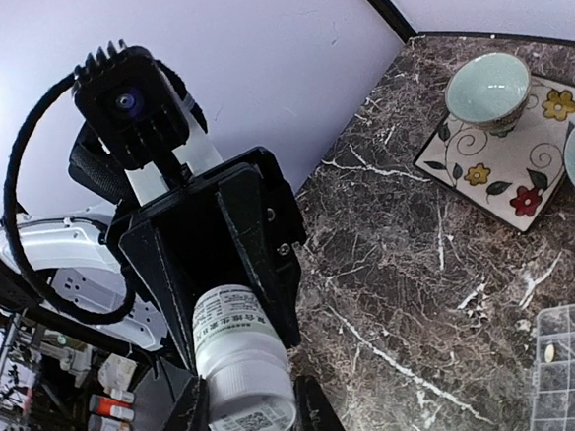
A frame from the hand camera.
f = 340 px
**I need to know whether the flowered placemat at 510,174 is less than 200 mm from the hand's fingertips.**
No.

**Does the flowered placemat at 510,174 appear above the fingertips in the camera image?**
Yes.

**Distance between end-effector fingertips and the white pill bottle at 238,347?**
Close to 16 mm.

